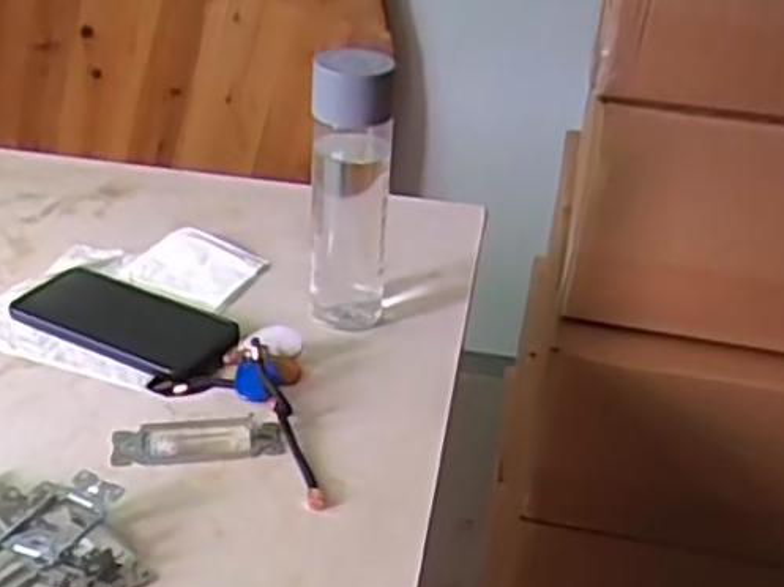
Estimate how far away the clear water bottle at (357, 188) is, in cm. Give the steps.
Edges: (355, 47), (343, 331)
Actual span ≈ 21.4 cm
Span in the image = √((355 − 343)² + (331 − 47)²) = 284 px
Focal length ≈ 950 px
Distance from the camera = focal length × actual span ÷ span in the image = 950 × 21.4 ÷ 284 = 71.6 cm
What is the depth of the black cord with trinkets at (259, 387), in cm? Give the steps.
Edges: (155, 379), (326, 507)
Actual span ≈ 14.1 cm
Span in the image = √((326 − 155)² + (507 − 379)²) = 214 px
Distance from the camera = focal length × actual span ÷ span in the image = 950 × 14.1 ÷ 214 = 62.6 cm
